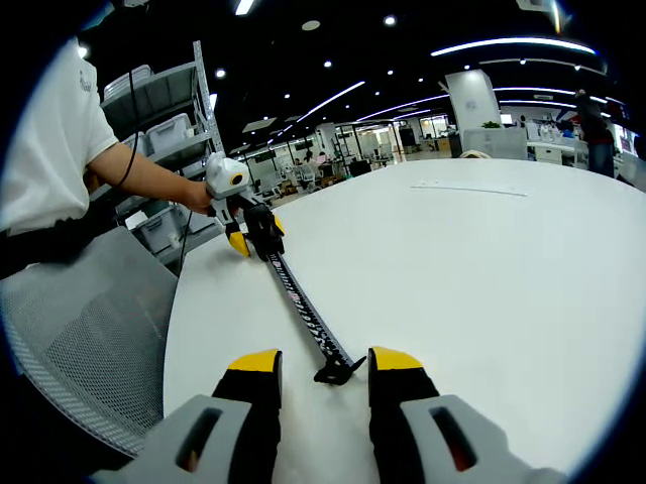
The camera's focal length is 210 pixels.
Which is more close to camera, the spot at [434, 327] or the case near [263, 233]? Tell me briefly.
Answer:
The spot at [434, 327] is nearer the lens.
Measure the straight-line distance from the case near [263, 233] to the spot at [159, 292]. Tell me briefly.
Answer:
Approximately 23.9 centimetres.
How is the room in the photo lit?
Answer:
It is lit by bright strip lights and small round lights on a dark ceiling.
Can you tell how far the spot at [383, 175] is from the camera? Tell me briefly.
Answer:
It's 78.7 centimetres away.
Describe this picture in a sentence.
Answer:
In a large open office, a person in a white top holds a gripper device at one end of a dark strip with markings on a white table, while another gripper's fingers are near the strip's other end.
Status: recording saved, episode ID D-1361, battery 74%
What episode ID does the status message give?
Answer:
D-1361
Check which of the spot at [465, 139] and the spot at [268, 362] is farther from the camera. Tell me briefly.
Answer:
The spot at [465, 139].
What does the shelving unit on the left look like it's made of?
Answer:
It looks like it's made of metal.
